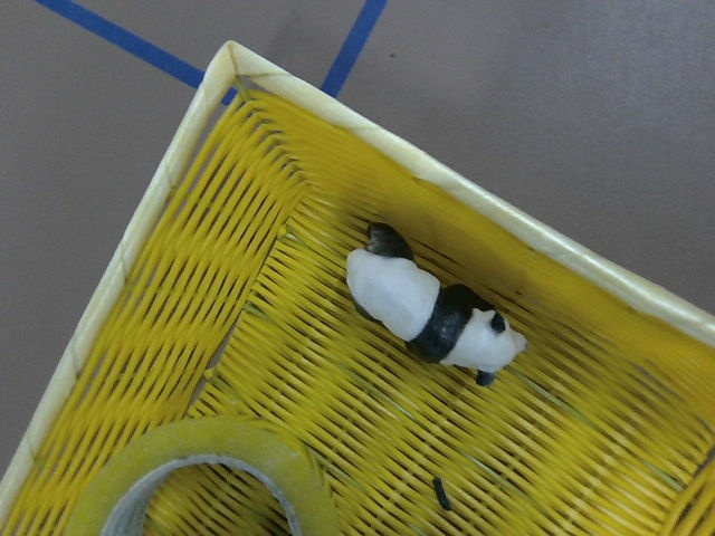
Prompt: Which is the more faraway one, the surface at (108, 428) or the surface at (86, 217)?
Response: The surface at (86, 217).

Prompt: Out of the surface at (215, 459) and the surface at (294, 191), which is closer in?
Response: The surface at (215, 459).

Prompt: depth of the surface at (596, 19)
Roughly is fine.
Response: Approx. 238 mm.

